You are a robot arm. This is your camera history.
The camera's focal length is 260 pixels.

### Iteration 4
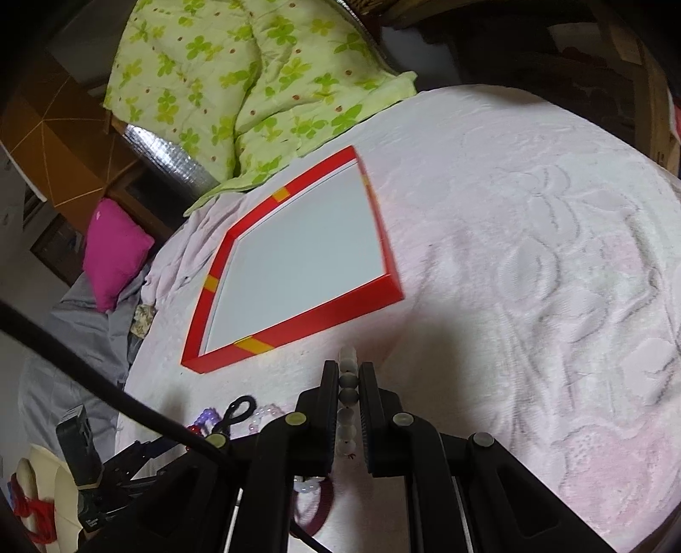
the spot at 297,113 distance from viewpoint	0.61 meters
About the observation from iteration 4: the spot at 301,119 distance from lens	0.61 meters

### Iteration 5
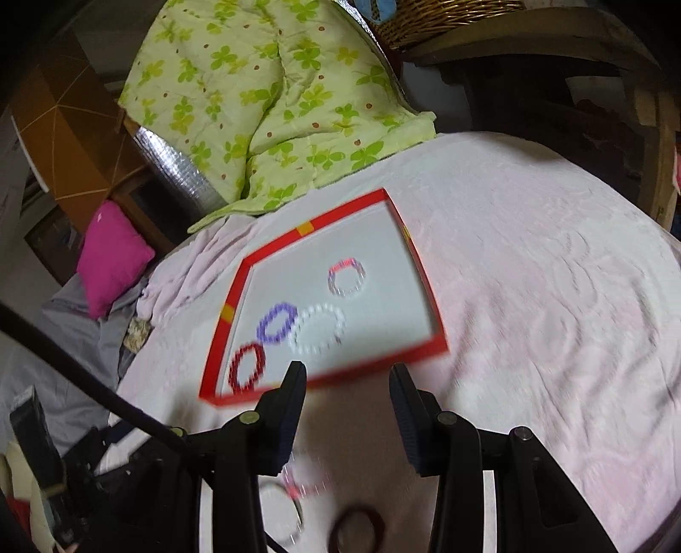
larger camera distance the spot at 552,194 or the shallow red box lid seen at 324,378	the spot at 552,194
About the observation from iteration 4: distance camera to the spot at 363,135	0.43 meters

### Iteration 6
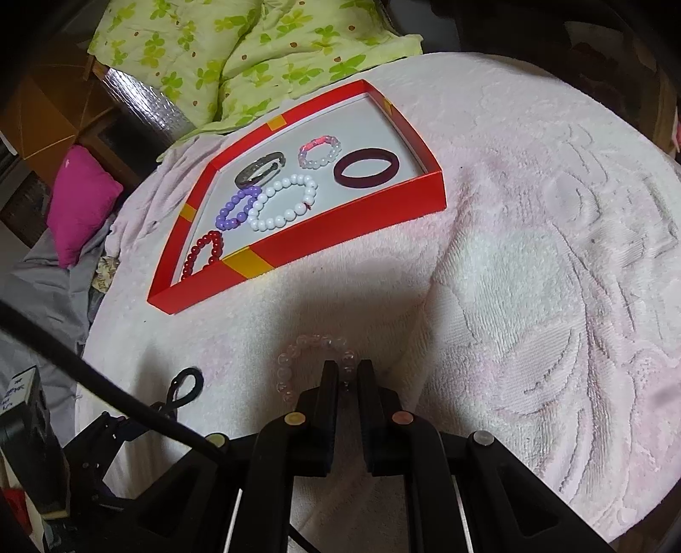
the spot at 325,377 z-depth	0.11 meters
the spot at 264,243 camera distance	0.16 meters
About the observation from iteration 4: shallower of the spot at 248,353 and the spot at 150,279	the spot at 248,353

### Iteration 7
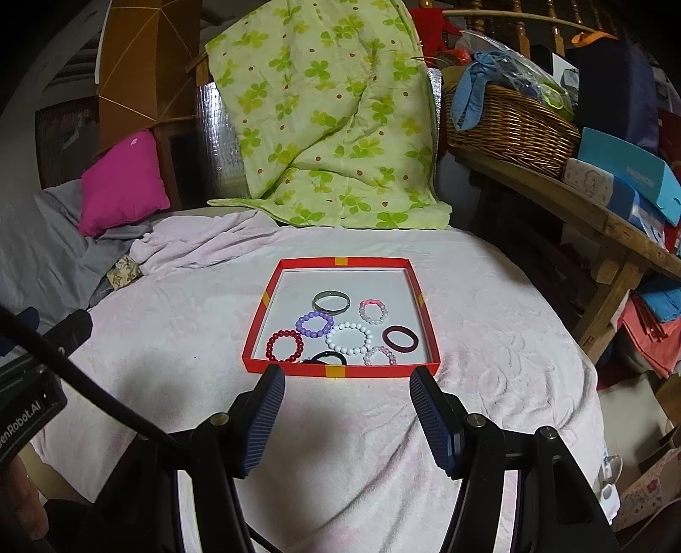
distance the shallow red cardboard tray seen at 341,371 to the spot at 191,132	1.16 meters
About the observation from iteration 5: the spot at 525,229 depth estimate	0.23 meters
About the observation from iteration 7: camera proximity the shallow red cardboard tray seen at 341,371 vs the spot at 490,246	the shallow red cardboard tray seen at 341,371
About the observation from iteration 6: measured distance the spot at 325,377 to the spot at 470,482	0.07 meters
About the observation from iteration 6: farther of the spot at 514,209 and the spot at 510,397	the spot at 514,209
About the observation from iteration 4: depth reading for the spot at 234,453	0.07 meters
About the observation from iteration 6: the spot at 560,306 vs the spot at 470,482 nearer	the spot at 470,482
